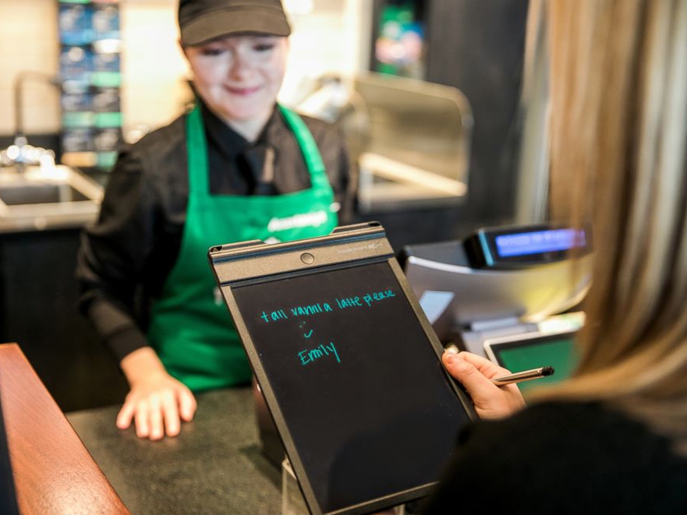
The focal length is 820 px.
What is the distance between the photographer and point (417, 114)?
3485 mm

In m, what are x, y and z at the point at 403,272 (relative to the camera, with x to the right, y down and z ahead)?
(0.09, 0.02, 1.21)

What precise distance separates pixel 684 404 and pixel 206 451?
834 mm

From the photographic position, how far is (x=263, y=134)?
5.79 ft

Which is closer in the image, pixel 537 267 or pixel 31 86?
pixel 537 267

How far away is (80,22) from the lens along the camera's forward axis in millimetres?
3309

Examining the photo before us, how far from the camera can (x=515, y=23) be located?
15.5 ft

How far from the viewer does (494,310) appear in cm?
145

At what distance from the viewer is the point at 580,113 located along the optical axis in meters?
0.67

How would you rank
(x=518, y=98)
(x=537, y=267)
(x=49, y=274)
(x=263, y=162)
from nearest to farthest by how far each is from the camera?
(x=537, y=267) → (x=263, y=162) → (x=49, y=274) → (x=518, y=98)

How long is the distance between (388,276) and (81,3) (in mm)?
2665

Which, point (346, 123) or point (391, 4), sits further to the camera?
point (391, 4)

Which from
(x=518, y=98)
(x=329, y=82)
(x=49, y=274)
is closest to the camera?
(x=49, y=274)

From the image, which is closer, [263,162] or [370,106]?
[263,162]

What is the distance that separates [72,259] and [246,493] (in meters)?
1.62

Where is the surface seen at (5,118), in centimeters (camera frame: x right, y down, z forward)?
(-137, -56, 333)

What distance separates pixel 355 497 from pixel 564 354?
0.61 meters

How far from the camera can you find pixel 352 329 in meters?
1.03

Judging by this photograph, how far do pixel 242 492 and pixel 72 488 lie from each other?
0.24m

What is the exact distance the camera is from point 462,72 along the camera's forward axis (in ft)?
15.1

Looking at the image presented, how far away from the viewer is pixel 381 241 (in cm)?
113

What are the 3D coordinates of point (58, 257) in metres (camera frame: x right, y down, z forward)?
(-0.89, 0.00, 2.56)

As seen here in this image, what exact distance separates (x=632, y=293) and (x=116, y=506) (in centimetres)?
73
